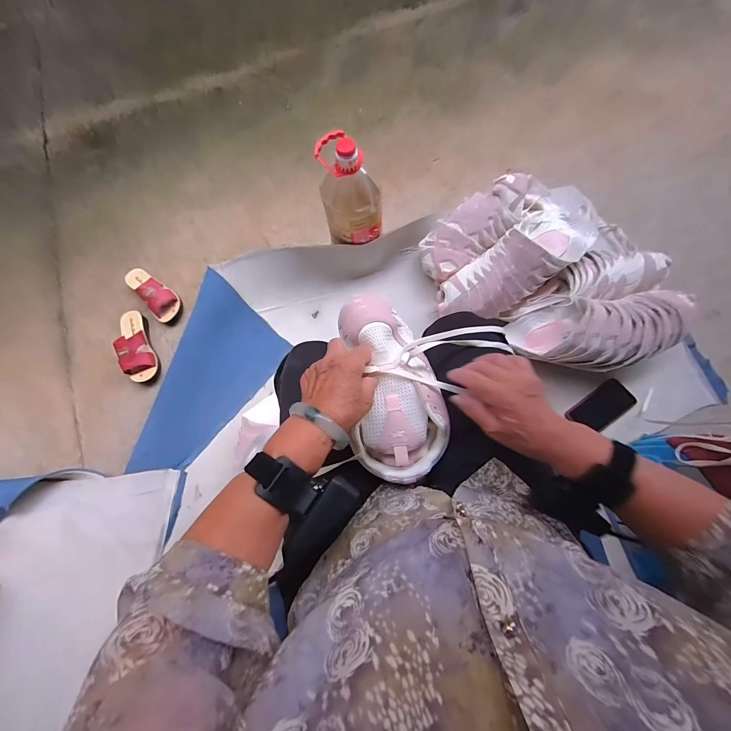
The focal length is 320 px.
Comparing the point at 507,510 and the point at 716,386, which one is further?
the point at 716,386

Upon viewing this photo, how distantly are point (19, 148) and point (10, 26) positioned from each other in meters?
0.815

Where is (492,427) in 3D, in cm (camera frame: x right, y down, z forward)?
(13.1, 6.4, 33.1)

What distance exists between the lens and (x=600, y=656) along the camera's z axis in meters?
0.177

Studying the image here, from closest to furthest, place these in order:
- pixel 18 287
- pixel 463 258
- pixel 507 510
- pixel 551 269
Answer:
pixel 507 510
pixel 551 269
pixel 463 258
pixel 18 287

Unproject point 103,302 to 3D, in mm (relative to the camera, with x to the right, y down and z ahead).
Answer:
(-799, -192, 973)

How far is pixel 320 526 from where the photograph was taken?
291mm

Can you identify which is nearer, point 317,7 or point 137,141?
point 137,141

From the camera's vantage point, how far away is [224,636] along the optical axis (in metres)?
0.211

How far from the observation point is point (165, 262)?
1.003m

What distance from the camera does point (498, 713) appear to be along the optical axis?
6.24 inches

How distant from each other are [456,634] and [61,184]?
1683 mm

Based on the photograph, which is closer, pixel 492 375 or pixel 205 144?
pixel 492 375

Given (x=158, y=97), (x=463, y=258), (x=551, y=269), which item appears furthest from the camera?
(x=158, y=97)

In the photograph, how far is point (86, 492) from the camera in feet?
2.538

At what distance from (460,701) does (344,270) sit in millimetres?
887

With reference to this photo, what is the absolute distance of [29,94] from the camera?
1282 millimetres

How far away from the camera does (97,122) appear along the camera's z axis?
4.081 ft

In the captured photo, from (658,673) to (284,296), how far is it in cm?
91.8

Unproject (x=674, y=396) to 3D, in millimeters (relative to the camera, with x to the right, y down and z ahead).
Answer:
(844, 85, 872)

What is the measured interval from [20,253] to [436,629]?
156.1 cm

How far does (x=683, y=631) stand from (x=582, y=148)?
55.05 inches

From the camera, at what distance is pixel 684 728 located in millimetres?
150
